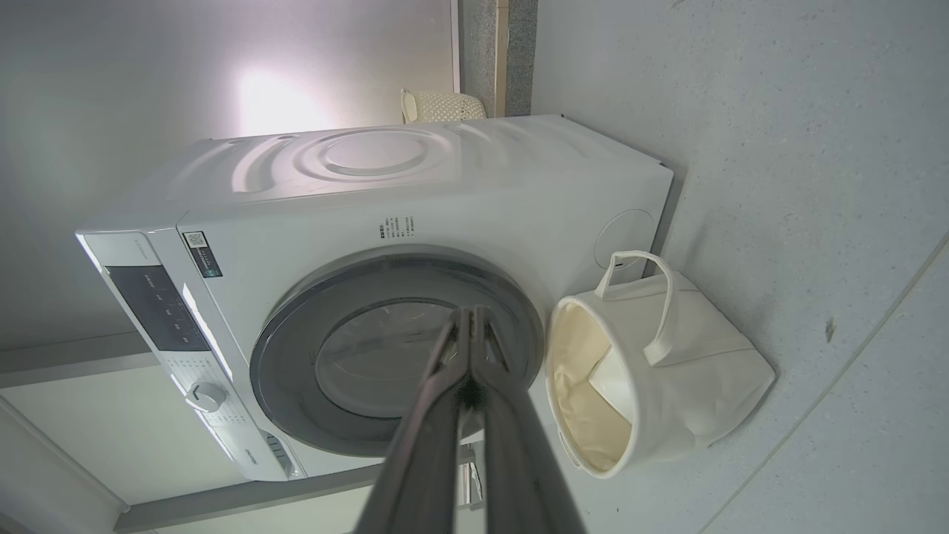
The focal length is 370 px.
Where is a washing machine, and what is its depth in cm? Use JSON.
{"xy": [482, 193], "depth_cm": 50.5}
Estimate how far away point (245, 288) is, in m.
0.493
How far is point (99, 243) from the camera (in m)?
0.420
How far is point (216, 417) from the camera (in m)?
0.621
